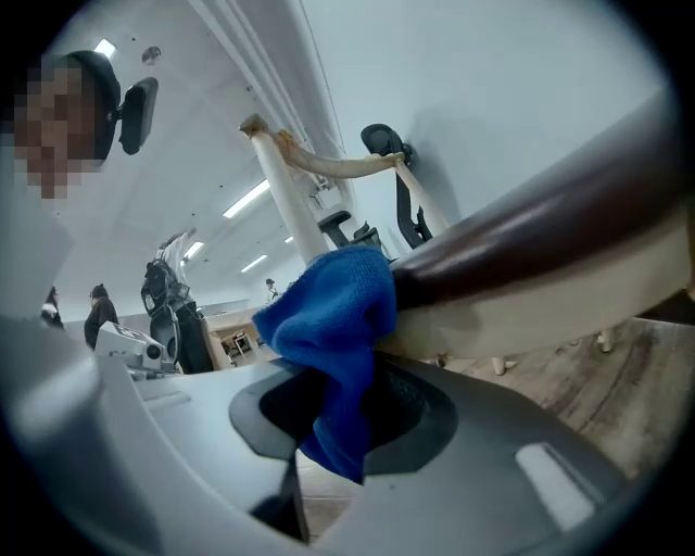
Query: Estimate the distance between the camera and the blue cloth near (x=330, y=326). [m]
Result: approximately 0.071 metres
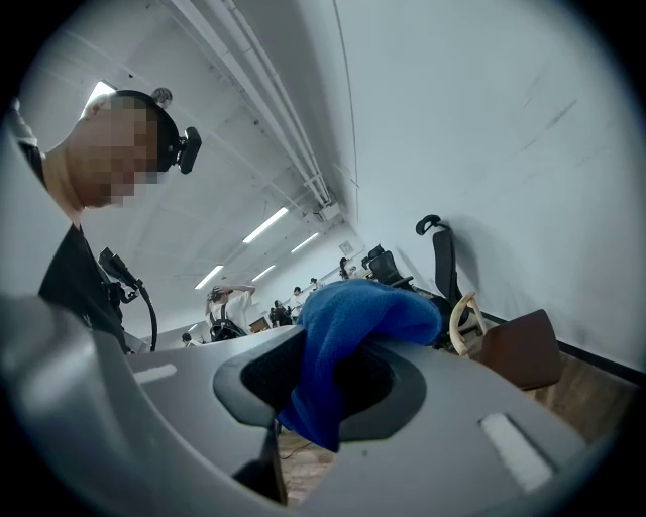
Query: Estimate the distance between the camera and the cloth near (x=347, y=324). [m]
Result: approximately 0.076 metres
